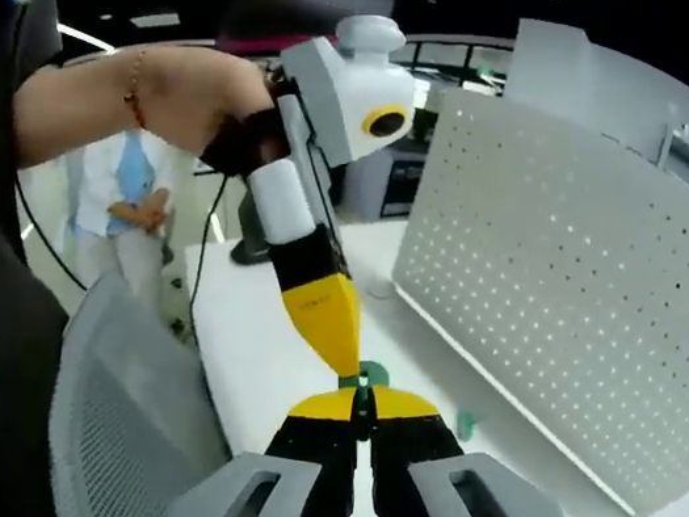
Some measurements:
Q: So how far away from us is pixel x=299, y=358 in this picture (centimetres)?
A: Depth: 35.3 centimetres.
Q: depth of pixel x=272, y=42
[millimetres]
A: I'd estimate 577 millimetres.
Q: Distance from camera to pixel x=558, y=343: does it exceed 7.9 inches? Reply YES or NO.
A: YES.
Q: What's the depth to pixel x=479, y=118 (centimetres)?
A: The depth is 30.8 centimetres.
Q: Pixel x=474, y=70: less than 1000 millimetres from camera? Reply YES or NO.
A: NO.
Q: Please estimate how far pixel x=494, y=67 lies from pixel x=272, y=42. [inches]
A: The distance is about 135.2 inches.
